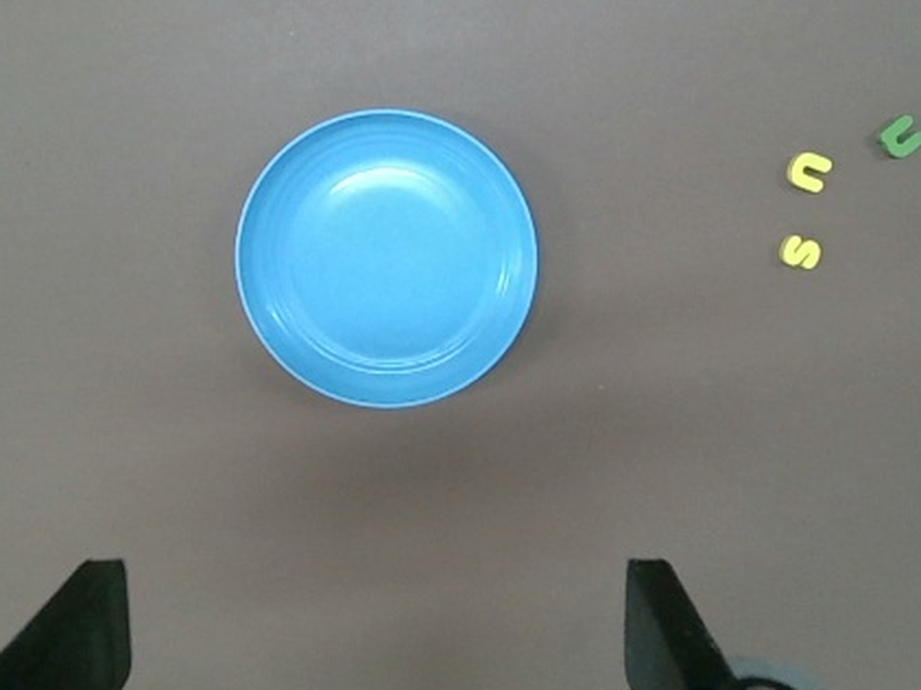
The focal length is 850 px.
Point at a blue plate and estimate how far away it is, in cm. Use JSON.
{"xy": [385, 236], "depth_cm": 57.1}
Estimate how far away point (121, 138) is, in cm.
56.9
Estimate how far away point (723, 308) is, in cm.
58.1
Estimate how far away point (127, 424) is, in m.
0.60
